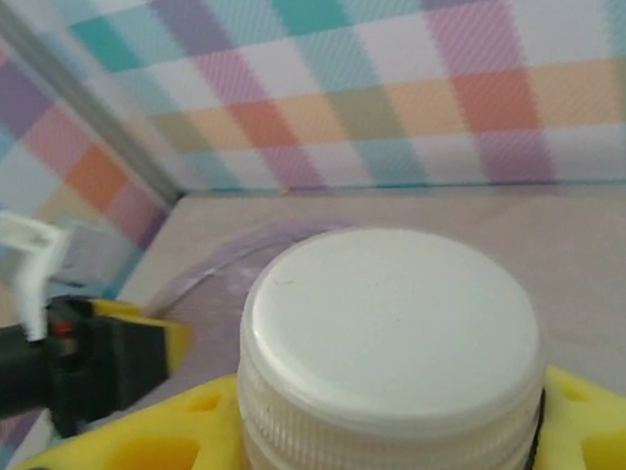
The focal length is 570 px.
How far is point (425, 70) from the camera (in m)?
0.651
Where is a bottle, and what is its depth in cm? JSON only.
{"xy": [393, 368], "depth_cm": 6.7}
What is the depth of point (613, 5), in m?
0.518
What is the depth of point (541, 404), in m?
0.077
